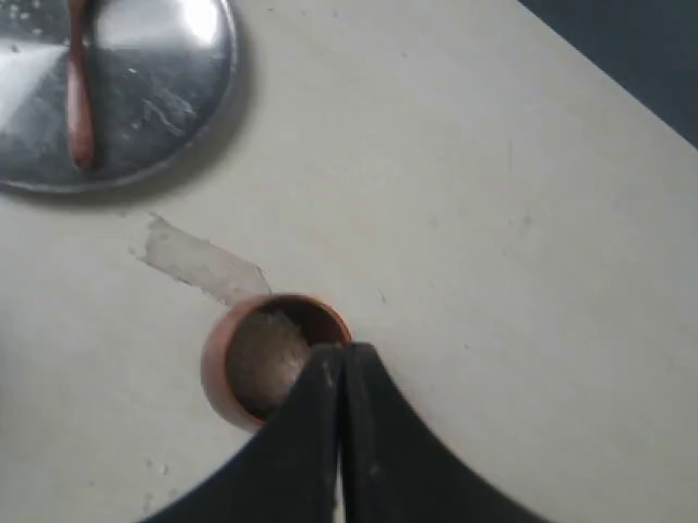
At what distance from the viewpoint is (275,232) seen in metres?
0.349

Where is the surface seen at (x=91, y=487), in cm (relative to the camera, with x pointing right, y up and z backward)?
(-13.4, -13.0, -28.4)

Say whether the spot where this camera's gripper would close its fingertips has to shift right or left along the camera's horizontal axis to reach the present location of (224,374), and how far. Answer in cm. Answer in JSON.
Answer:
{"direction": "left", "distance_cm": 5.6}

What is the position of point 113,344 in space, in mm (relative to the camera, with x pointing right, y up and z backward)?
(-131, -59, -303)

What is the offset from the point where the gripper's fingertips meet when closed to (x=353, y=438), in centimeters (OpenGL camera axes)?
(0.2, 0.2, 4.0)

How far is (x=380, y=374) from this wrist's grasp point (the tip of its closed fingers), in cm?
2.2

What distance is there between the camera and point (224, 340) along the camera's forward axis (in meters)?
0.260

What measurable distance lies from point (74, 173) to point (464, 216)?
26.1 centimetres

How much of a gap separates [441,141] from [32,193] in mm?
275

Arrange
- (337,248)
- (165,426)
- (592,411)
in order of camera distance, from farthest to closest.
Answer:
1. (592,411)
2. (337,248)
3. (165,426)

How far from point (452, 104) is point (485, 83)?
0.131 ft

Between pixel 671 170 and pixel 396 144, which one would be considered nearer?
pixel 396 144

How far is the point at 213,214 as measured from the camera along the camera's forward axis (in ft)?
1.109

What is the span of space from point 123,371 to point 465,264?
0.784ft

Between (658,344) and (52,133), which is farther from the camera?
(658,344)

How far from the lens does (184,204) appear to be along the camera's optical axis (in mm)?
333

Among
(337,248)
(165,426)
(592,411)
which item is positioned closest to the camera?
(165,426)

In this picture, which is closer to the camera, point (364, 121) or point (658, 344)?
point (364, 121)

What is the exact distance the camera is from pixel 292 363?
0.312 meters

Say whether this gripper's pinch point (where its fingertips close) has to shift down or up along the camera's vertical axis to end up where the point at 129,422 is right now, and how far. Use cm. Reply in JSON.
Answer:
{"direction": "down", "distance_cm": 6.9}

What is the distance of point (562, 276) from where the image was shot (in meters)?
0.430

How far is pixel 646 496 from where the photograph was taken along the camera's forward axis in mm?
410

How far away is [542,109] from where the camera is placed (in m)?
0.452

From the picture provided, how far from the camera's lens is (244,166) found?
0.352 meters

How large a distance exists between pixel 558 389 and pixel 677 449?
122mm

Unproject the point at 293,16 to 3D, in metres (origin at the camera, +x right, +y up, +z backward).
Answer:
(-0.039, 0.160, -0.390)

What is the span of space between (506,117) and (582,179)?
0.086 metres
